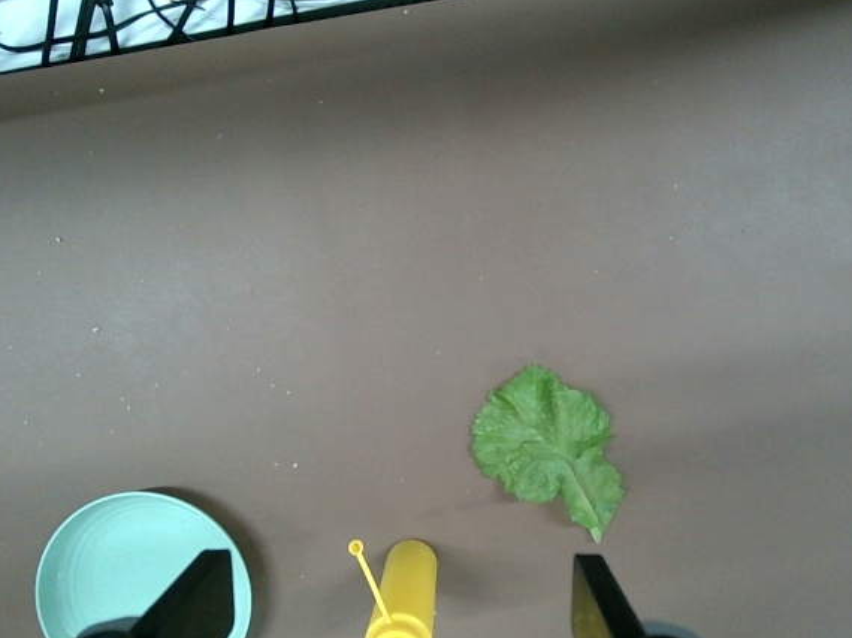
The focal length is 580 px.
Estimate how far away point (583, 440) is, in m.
0.518
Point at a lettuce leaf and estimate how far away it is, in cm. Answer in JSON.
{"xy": [540, 432], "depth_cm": 52.1}
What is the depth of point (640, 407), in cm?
53.0
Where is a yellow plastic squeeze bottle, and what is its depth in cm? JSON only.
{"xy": [401, 623], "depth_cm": 40.3}
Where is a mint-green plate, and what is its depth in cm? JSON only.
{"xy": [124, 547], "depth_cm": 53.9}
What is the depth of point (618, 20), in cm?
50.6
